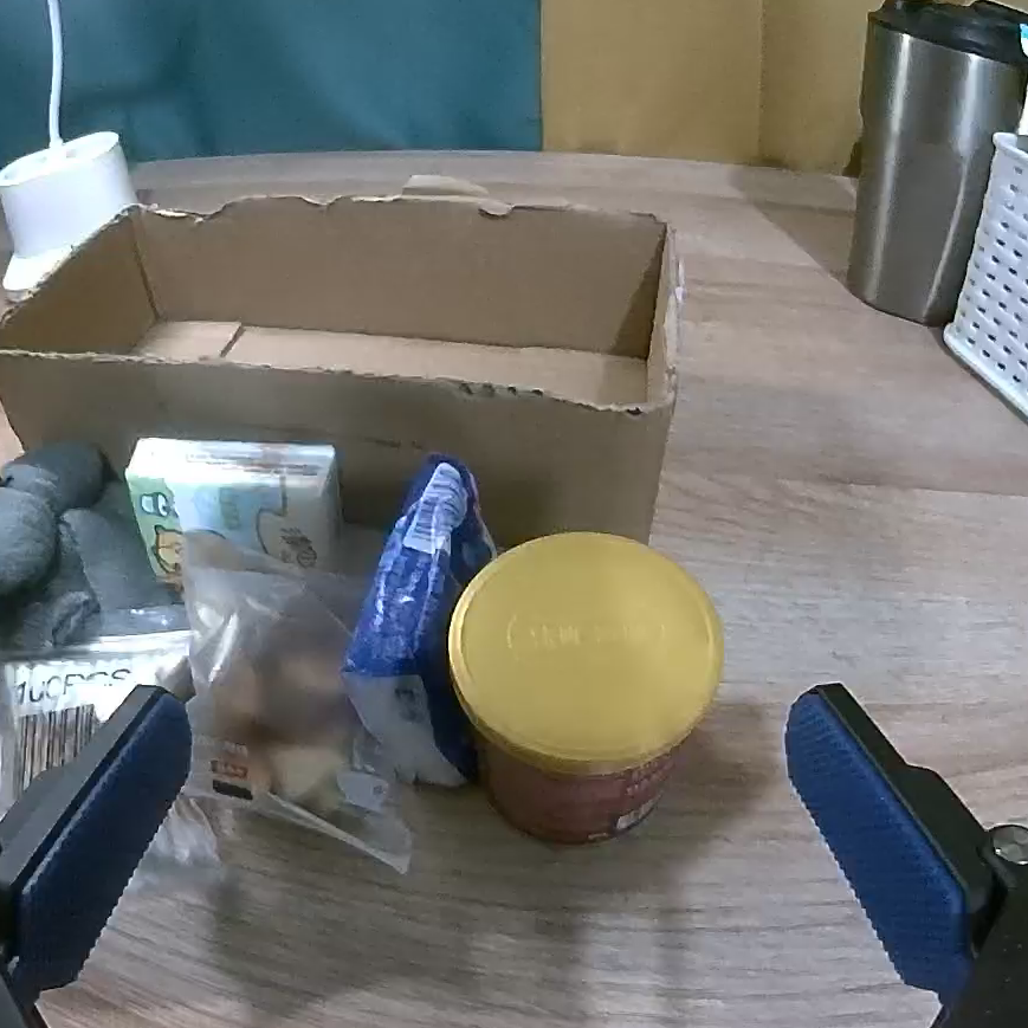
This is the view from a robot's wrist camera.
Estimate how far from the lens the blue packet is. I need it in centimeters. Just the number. 14.8
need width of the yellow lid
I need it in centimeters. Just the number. 5.6
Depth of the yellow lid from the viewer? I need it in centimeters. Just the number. 14.5
